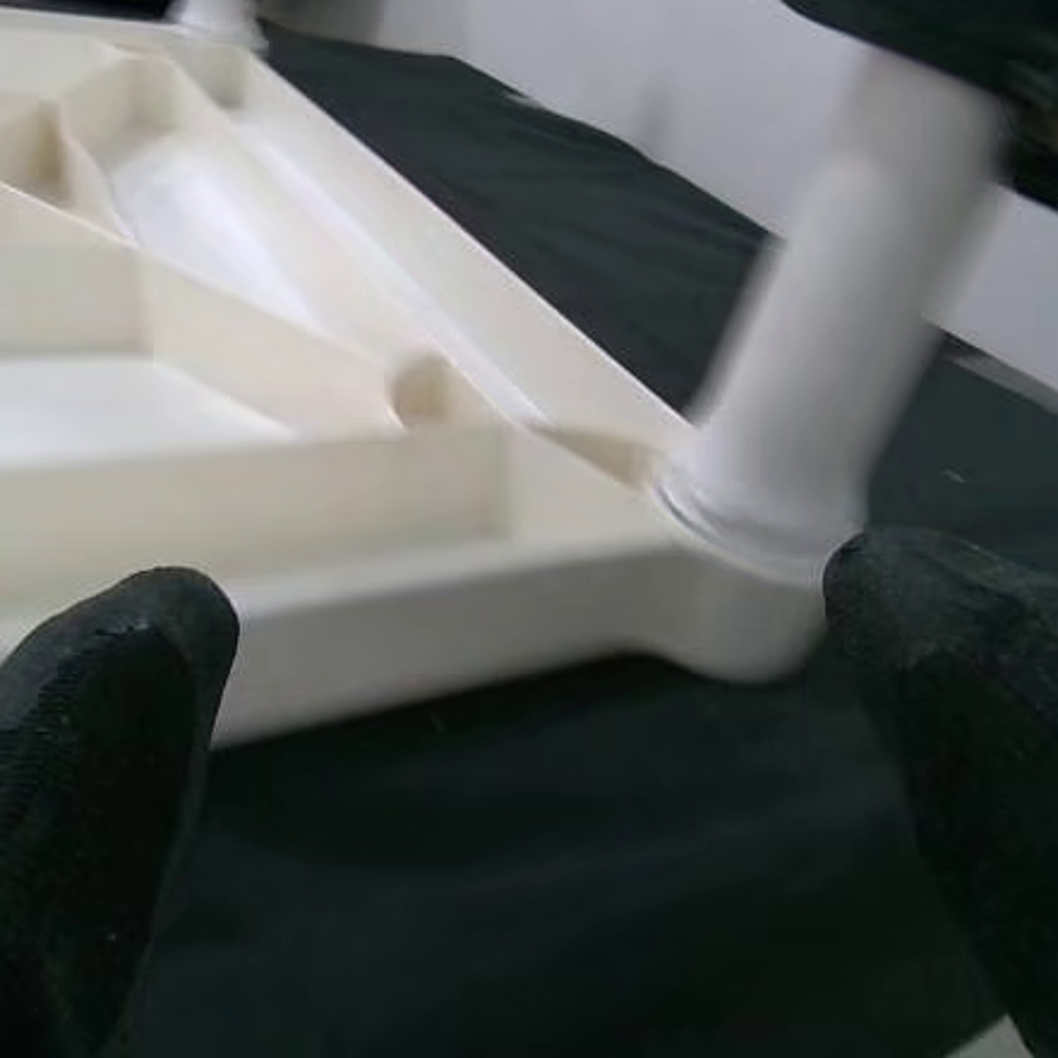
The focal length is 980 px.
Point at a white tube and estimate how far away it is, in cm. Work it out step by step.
Location: (814, 385)
Opposite edges: (736, 559), (953, 80)
Apparent size = √((953 - 736)² + (559 - 80)²) = 526 px
Actual size ≈ 12.2 cm
Distance from the camera = focal length × actual size / apparent size = 980 × 12.2 / 526 = 22.7 cm
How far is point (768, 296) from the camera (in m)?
0.234
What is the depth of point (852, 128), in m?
0.211
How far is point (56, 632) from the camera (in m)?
0.079
